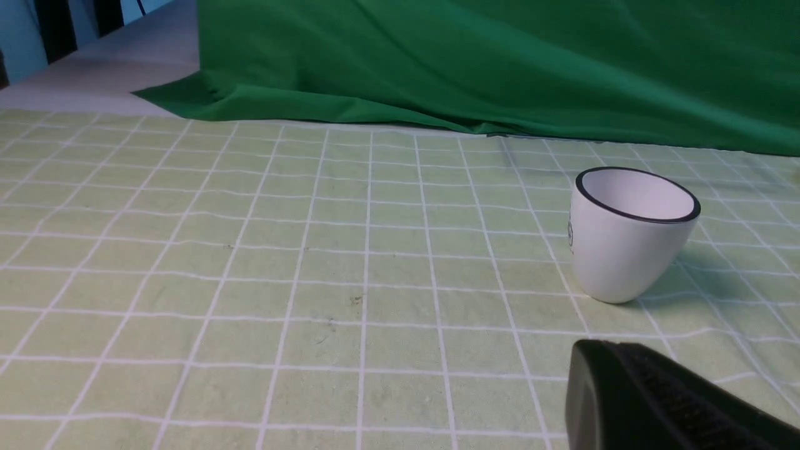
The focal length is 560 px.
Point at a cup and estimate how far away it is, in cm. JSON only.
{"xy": [620, 260], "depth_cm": 35.5}
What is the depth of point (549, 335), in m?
0.354
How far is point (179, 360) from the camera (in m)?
0.310
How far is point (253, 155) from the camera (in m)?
0.539
